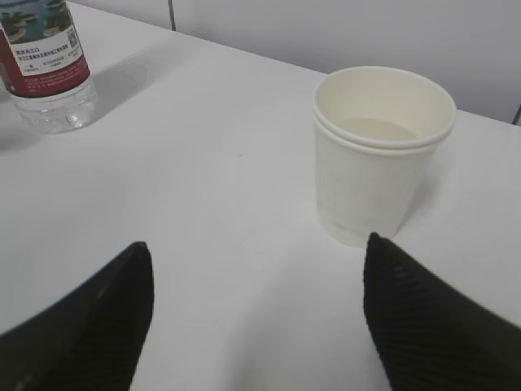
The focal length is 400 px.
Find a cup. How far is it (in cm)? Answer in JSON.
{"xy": [383, 118], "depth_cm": 24.8}
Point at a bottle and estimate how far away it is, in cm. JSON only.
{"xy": [44, 68], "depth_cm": 30.5}
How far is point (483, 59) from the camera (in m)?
0.354
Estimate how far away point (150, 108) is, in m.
0.376
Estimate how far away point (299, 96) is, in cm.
38.6
